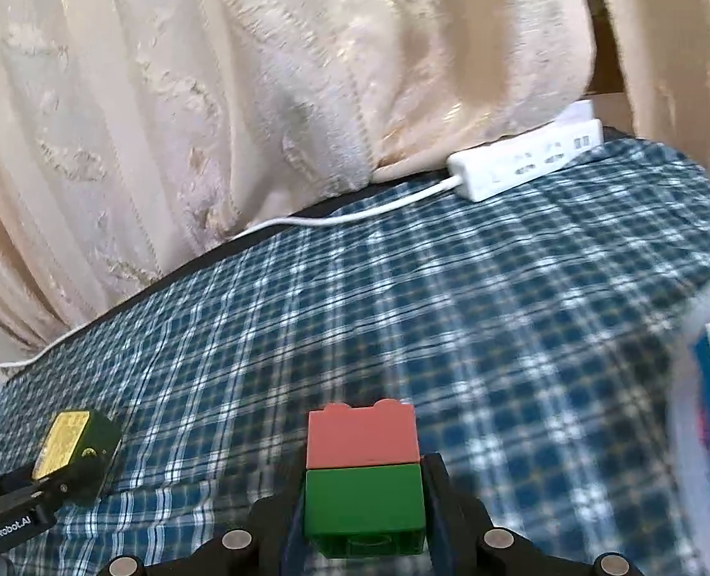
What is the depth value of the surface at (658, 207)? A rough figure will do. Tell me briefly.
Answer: The surface at (658, 207) sits 252 millimetres from the camera.
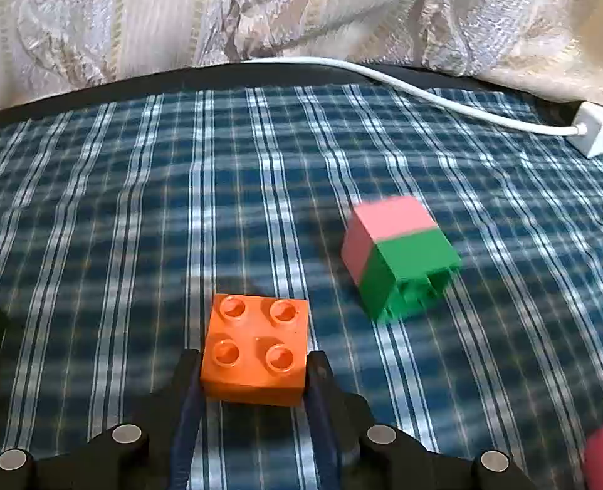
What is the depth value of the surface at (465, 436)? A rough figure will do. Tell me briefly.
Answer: The surface at (465, 436) sits 125 millimetres from the camera.
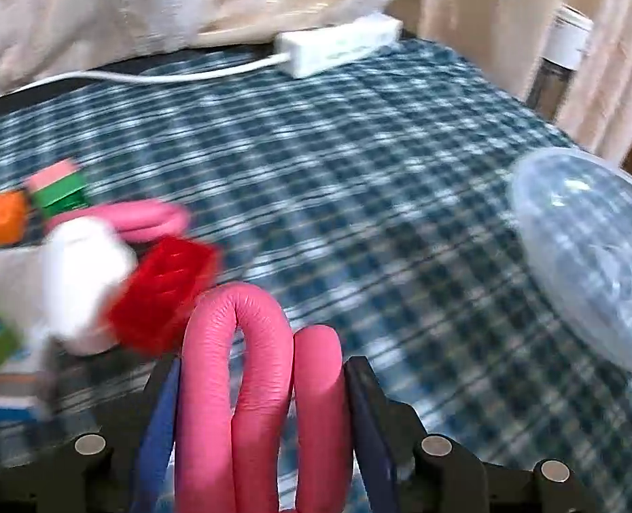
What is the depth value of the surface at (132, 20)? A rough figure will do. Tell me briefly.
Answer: The surface at (132, 20) sits 339 millimetres from the camera.
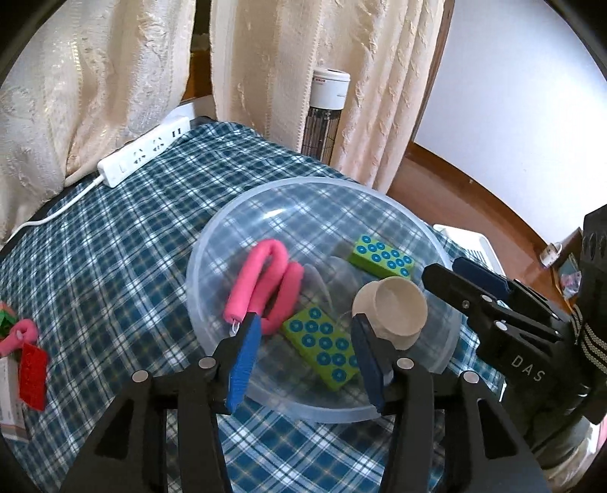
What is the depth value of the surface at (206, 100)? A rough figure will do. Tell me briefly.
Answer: The surface at (206, 100) sits 401 millimetres from the camera.
